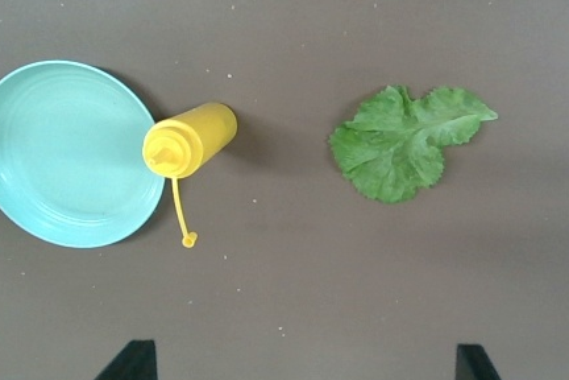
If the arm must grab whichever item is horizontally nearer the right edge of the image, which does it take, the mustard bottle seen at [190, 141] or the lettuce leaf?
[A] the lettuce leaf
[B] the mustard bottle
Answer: [A]
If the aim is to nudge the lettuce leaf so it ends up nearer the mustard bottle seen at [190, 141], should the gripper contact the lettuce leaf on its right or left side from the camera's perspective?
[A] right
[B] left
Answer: [A]
